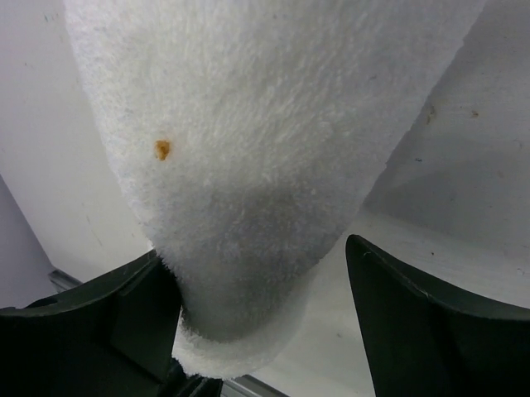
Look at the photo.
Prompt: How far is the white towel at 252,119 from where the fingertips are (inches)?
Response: The white towel at 252,119 is 3.2 in away.

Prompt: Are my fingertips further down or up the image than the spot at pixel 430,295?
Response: The fingertips are further up in the image.

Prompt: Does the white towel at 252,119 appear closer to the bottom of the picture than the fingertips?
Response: No.

